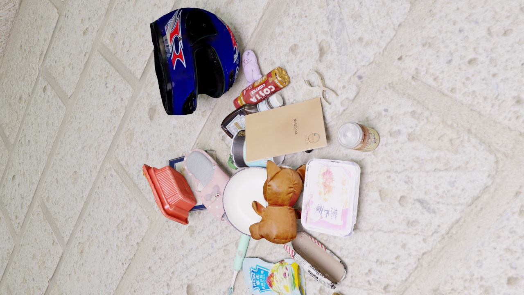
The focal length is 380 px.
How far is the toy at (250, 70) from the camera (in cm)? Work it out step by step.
Edge pixels: (247, 49), (254, 81)
True size ≈ 9.6 cm
Size in pixels = sqrt((254 - 247)^2 + (81 - 49)^2) = 33 px
Distance from the camera = focal length * true size / size in pixels = 380 * 9.6 / 33 = 110.5 cm
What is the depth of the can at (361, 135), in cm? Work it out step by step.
Edge pixels: (337, 132), (379, 142)
True size ≈ 9.6 cm
Size in pixels = sqrt((379 - 337)^2 + (142 - 132)^2) = 43 px
Distance from the camera = focal length * true size / size in pixels = 380 * 9.6 / 43 = 84.8 cm
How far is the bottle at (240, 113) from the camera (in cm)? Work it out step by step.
Edge pixels: (223, 130), (279, 94)
True size ≈ 18.7 cm
Size in pixels = sqrt((279 - 223)^2 + (130 - 94)^2) = 67 px
Distance from the camera = focal length * true size / size in pixels = 380 * 18.7 / 67 = 106.1 cm
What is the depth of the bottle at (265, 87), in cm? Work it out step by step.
Edge pixels: (234, 106), (287, 73)
True size ≈ 17.4 cm
Size in pixels = sqrt((287 - 234)^2 + (106 - 73)^2) = 62 px
Distance from the camera = focal length * true size / size in pixels = 380 * 17.4 / 62 = 106.6 cm
